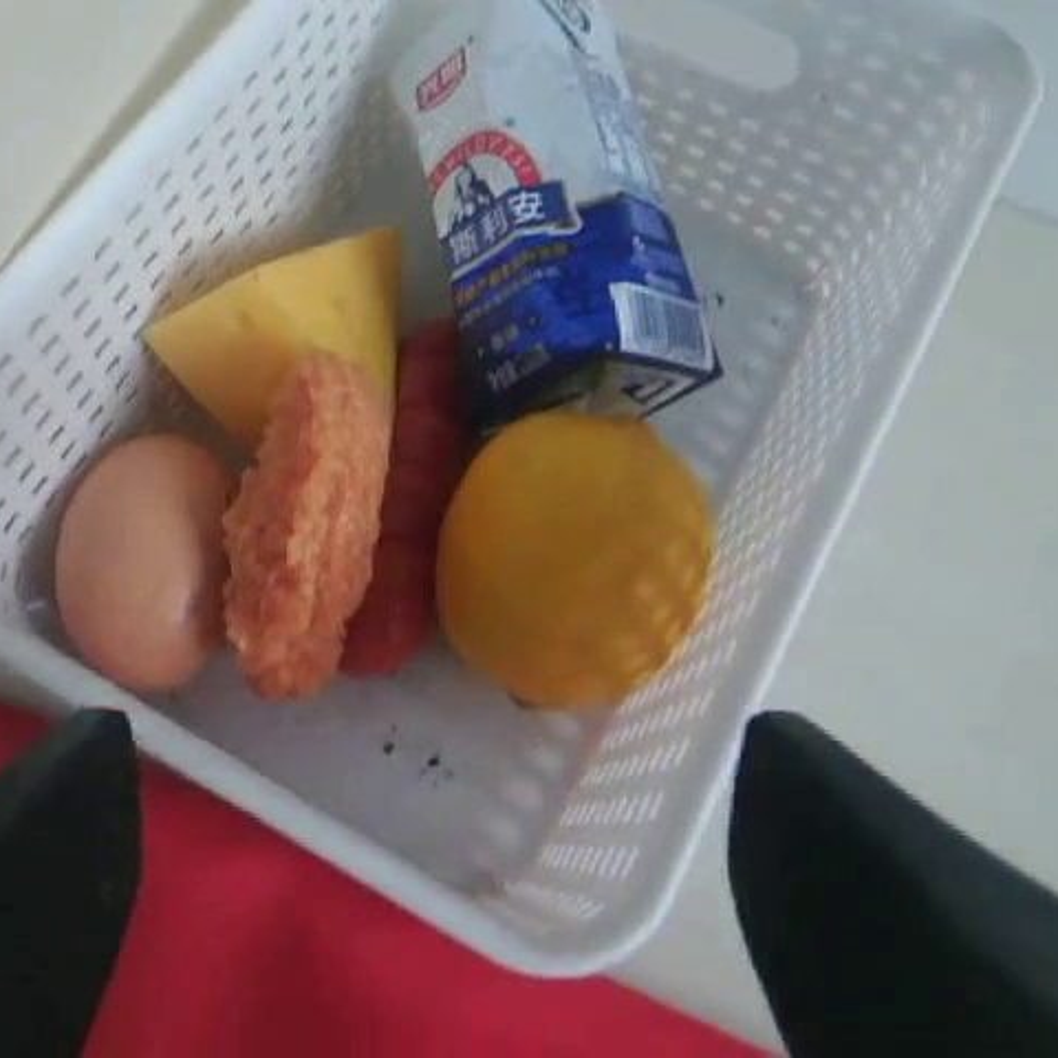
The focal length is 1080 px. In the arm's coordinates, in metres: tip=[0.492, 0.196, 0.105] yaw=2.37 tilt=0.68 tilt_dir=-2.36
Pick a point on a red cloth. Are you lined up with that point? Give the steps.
Red cloth: pixel (276, 957)
Spot straight below the gripper: (413, 822)
Error right in the image ≈ -0.027 m
Error up in the image ≈ -0.026 m
Image right, in the arm's axes = (cos(yaw), sin(yaw)) = (cos(2.37), sin(2.37)) = (-0.717, 0.697)
Image up, in the arm's axes = (-sin(yaw), cos(yaw)) = (-0.697, -0.717)
Move = error right · image right + error up · image up = -0.027 · (-0.717, 0.697) + (-0.026) · (-0.697, -0.717) = (0.037, 0.000) m
Goal = tip + move = (0.492, 0.196) + (0.037, 0.000) = (0.529, 0.196) m
Distance to move = √(0.037² + 0.000²) = 0.037 m
Lined up (within 0.02 m)? 0.037 ≥ 0.02, so no
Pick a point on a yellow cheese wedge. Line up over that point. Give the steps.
Yellow cheese wedge: pixel (331, 296)
Spot straight below the gripper: (413, 822)
Error right in the image ≈ -0.022 m
Error up in the image ≈ 0.108 m
Image right, in the arm's axes = (cos(yaw), sin(yaw)) = (cos(2.37), sin(2.37)) = (-0.717, 0.697)
Image up, in the arm's axes = (-sin(yaw), cos(yaw)) = (-0.697, -0.717)
Move = error right · image right + error up · image up = -0.022 · (-0.717, 0.697) + 0.108 · (-0.697, -0.717) = (-0.060, -0.093) m
Goal = tip + move = (0.492, 0.196) + (-0.060, -0.093) = (0.432, 0.103) m
Distance to move = √((-0.060)² + (-0.093)²) = 0.111 m
Lined up already (within 0.02 m)? 0.111 ≥ 0.02, so no
